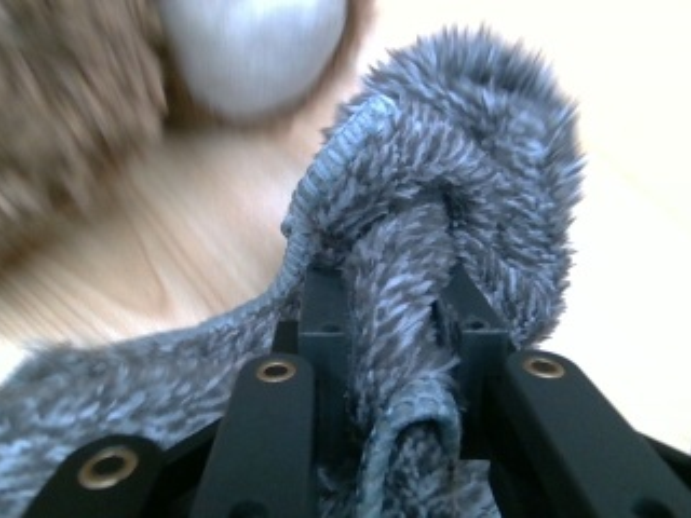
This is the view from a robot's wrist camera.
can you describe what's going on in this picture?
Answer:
a black gripper is pinching a fluffy grey cloth with a stitched edge over a pale wooden surface. in the top left there's something brown and furry, along with a blurry smooth-looking whitish thing.
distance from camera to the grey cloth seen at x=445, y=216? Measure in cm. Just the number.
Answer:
9.2
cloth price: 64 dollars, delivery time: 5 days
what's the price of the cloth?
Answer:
64 dollars
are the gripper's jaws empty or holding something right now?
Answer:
they're holding a bunched-up part of the fuzzy grey cloth.
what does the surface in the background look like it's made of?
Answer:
it looks like light-coloured wood, with the grain showing.
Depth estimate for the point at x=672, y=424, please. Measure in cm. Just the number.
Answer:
13.6
